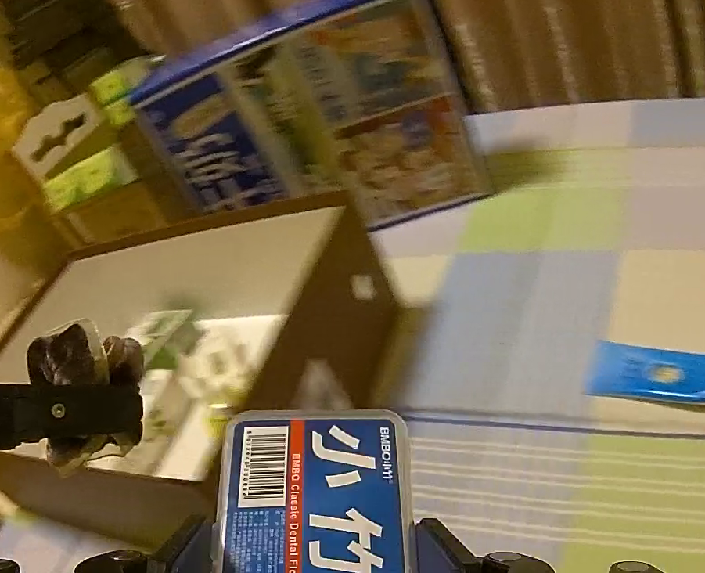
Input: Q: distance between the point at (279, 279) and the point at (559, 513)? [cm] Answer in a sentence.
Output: The distance is about 30.6 centimeters.
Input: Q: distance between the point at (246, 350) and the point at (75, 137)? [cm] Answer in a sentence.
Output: The distance is about 135.4 centimeters.
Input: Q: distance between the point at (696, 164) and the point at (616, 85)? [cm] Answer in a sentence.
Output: The distance is about 113.8 centimeters.
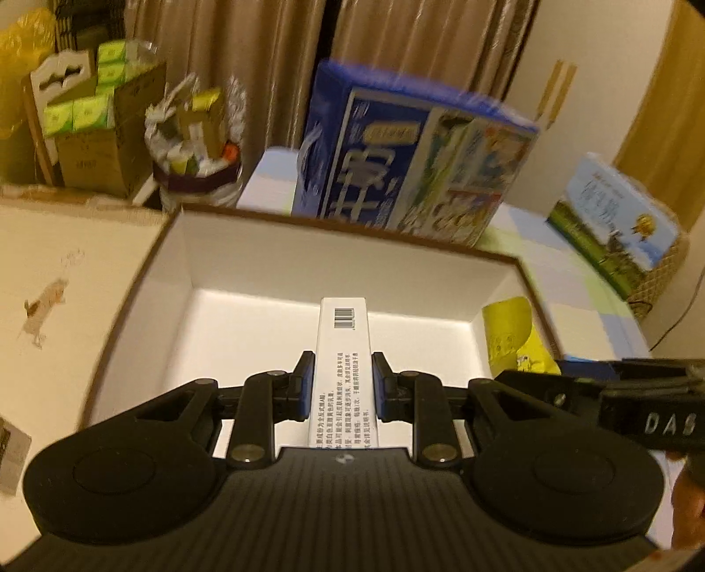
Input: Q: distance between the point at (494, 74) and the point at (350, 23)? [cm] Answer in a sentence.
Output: The distance is about 63.5 centimeters.
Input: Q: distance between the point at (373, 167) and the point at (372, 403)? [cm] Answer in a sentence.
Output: The distance is about 27.2 centimeters.
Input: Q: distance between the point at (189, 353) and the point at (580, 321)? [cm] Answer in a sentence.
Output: The distance is about 57.5 centimeters.
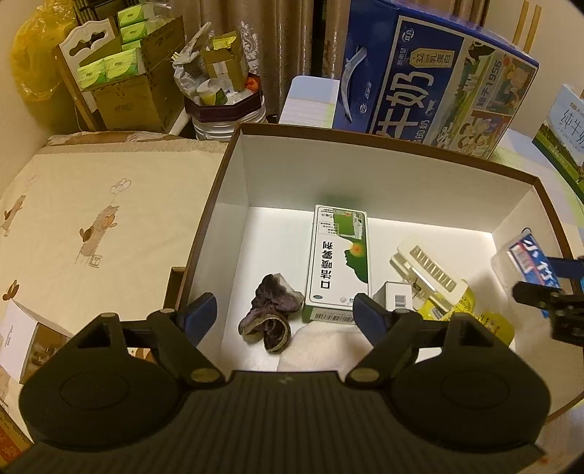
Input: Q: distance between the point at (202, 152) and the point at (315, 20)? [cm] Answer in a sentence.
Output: The distance is about 95.1 centimeters.
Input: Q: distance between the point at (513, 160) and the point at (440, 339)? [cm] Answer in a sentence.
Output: The distance is about 56.4 centimeters.
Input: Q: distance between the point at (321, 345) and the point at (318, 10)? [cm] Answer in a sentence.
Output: The distance is about 145.1 centimeters.
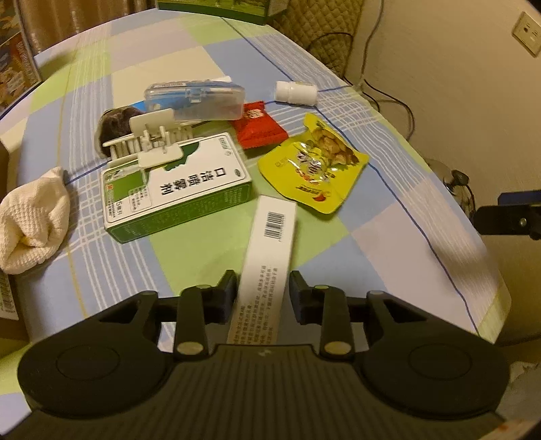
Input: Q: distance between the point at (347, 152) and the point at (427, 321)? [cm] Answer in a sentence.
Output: The distance is about 20.0 centimeters.
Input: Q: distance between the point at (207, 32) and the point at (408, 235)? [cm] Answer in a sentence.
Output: The distance is about 43.4 centimeters.
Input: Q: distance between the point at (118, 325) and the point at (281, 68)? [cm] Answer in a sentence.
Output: The distance is about 35.2 centimeters.
